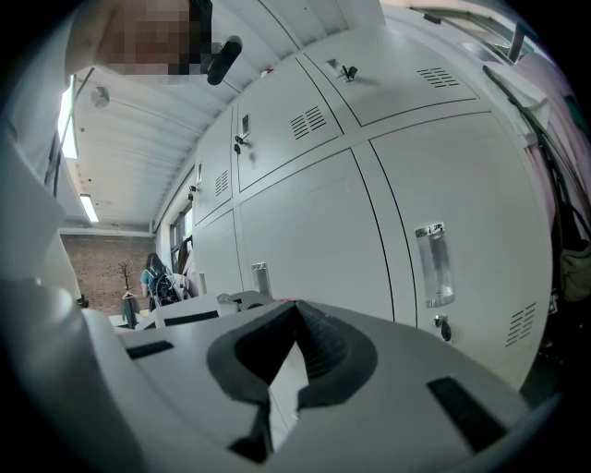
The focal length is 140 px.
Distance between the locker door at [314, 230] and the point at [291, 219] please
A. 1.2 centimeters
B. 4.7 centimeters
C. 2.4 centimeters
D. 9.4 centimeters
B.
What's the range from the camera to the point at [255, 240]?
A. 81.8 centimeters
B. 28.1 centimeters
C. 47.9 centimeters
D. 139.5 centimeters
B.
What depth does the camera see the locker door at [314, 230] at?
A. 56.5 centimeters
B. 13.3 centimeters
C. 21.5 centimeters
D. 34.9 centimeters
C.
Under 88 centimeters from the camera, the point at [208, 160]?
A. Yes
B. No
A.
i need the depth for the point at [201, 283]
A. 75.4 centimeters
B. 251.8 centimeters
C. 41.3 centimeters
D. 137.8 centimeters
C.
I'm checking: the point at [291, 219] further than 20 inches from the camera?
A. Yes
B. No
B.
